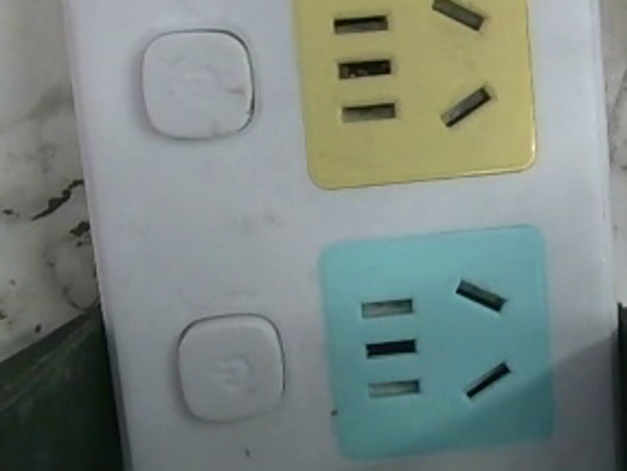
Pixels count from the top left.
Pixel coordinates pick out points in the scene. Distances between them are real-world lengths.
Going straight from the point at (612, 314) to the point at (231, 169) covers 6.1 cm.
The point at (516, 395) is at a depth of 12.7 cm.
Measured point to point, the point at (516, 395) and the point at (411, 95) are 4.7 cm apart.
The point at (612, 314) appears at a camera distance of 12.7 cm.
